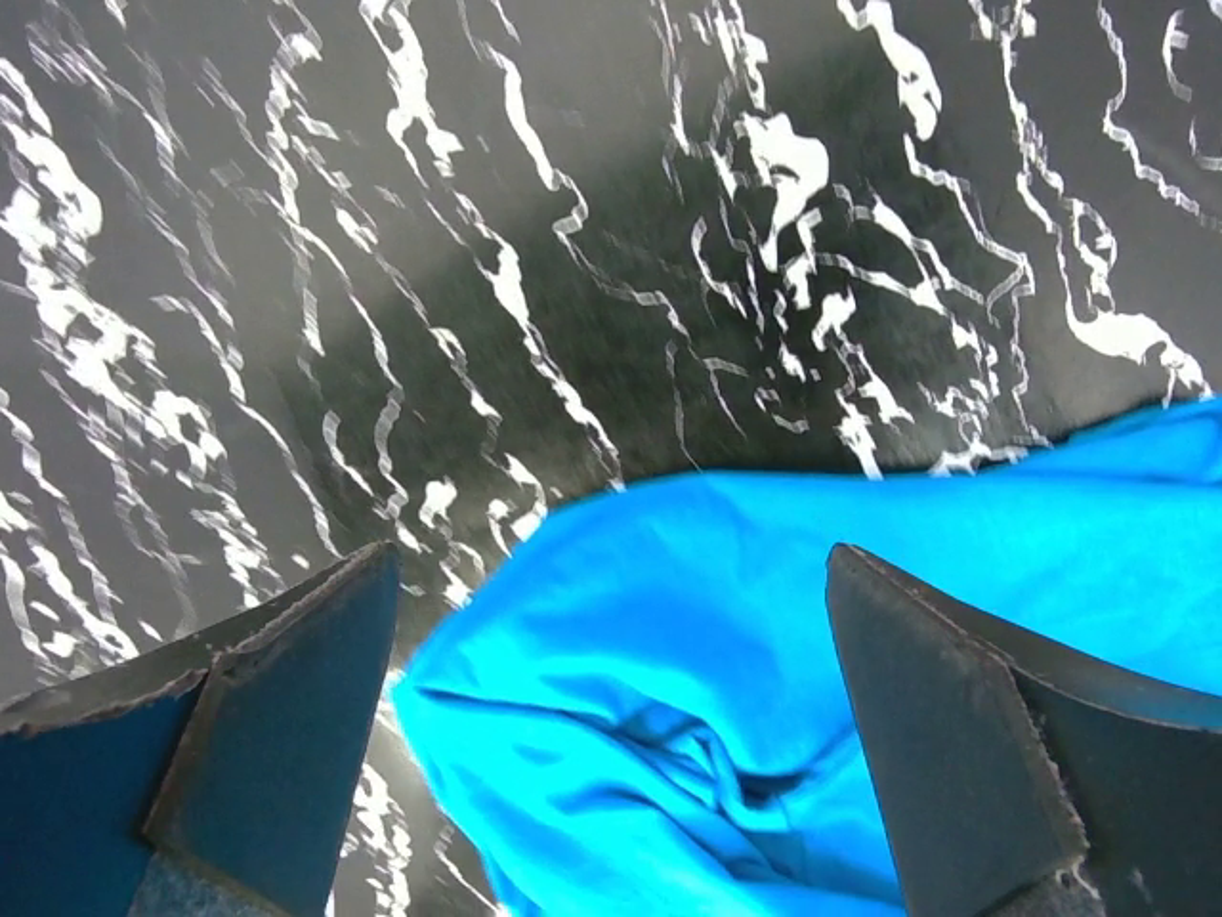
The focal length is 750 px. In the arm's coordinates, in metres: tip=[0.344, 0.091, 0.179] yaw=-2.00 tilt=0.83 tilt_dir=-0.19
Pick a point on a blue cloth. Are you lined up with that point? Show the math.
Blue cloth: at (631, 725)
Going straight down, the gripper lands at: (712, 487)
Error right in the image ≈ -0.030 m
Error up in the image ≈ -0.095 m
Image right, in the arm's axes = (cos(yaw), sin(yaw)) = (cos(-2.00), sin(-2.00)) = (-0.416, -0.909)
Image up, in the arm's axes = (-sin(yaw), cos(yaw)) = (0.909, -0.416)
Move = error right × image right + error up × image up = -0.030 × (-0.416, -0.909) + (-0.095) × (0.909, -0.416) = (-0.074, 0.067) m
Goal = tip + move = (0.344, 0.091) + (-0.074, 0.067) = (0.270, 0.158) m
Distance to move = √((-0.074)² + 0.067²) = 0.100 m
Lined up (within 0.02 m)? 0.100 ≥ 0.02, so no
